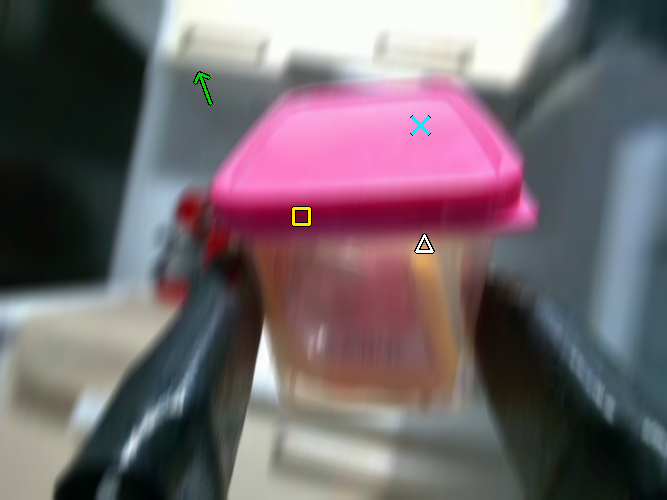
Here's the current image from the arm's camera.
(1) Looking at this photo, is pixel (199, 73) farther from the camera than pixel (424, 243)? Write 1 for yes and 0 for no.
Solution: 1
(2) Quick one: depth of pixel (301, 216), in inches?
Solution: 3.0 inches
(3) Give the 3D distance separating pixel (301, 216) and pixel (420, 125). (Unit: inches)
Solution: 2.0 inches
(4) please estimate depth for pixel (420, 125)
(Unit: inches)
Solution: 4.3 inches
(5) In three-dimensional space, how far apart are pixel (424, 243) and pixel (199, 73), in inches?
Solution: 41.4 inches
